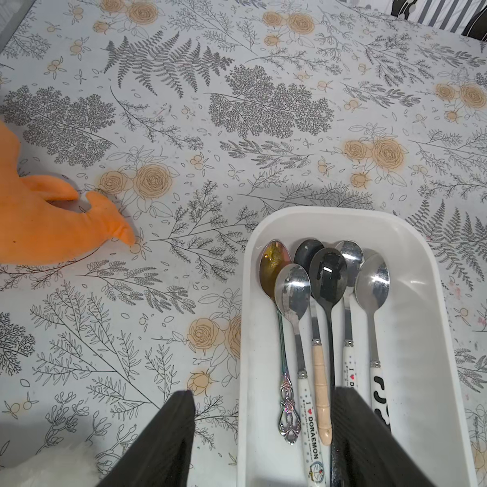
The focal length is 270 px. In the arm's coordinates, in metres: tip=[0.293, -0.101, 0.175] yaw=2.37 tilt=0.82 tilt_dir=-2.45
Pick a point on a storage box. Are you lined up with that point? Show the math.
Storage box: pixel (414, 337)
Going straight down, the gripper lands at: (244, 376)
Gap right in the picture: about 0.158 m
Gap up in the picture: about 0.027 m
Picture right, in the arm's axes = (cos(yaw), sin(yaw)) = (cos(2.37), sin(2.37)) = (-0.717, 0.697)
Picture up, in the arm's axes = (-sin(yaw), cos(yaw)) = (-0.697, -0.717)
Move = gap right * picture right + gap up * picture up = 0.158 * (-0.717, 0.697) + 0.027 * (-0.697, -0.717) = (-0.132, 0.091) m
New position = tip + move = (0.293, -0.101) + (-0.132, 0.091) = (0.161, -0.010) m
Distance to move = sqrt((-0.132)^2 + 0.091^2) = 0.160 m
Lined up (within 0.02 m)? 0.160 >= 0.02, so no
